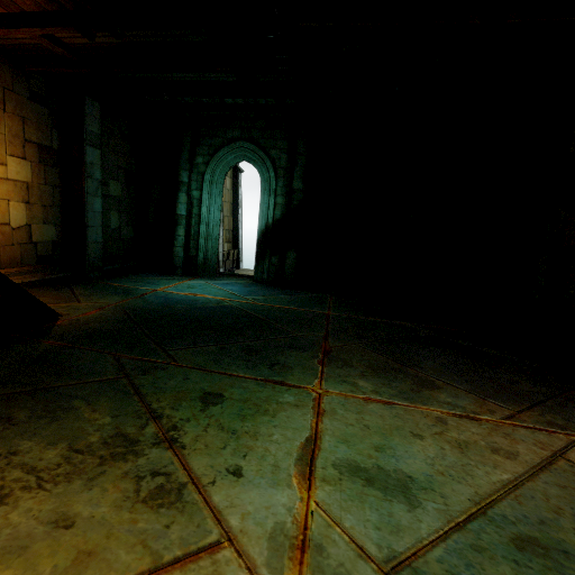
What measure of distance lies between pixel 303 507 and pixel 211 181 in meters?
10.1

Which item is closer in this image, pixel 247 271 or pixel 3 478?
pixel 3 478

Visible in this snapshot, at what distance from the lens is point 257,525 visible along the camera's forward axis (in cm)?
235

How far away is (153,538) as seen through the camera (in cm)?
214

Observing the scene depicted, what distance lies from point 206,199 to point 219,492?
9.78 meters

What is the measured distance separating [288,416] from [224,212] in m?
16.4

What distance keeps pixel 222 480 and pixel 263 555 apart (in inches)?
24.9

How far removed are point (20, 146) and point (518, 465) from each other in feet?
32.7

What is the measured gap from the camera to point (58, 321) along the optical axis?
18.4 feet

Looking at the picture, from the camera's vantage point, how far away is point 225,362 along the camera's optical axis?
4.81 m

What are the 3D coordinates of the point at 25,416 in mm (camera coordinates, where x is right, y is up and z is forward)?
(-2318, -1119, 3085)

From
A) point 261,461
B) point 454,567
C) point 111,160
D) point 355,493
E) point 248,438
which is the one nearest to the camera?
point 454,567

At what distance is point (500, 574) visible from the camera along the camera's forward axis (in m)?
2.28

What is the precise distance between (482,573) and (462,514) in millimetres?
440

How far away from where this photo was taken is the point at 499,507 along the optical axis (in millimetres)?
2827

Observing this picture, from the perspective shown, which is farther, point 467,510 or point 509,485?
point 509,485

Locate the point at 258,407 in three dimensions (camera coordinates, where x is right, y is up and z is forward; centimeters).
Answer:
(-32, -120, 377)

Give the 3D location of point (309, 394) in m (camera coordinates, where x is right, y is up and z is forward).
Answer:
(0.22, -1.18, 4.18)

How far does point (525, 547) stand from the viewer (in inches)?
98.4

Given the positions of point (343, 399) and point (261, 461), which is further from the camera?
point (343, 399)

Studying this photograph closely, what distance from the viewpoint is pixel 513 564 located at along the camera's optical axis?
7.75ft

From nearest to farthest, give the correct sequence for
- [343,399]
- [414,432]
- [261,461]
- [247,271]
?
1. [261,461]
2. [414,432]
3. [343,399]
4. [247,271]

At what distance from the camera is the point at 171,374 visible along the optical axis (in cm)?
425
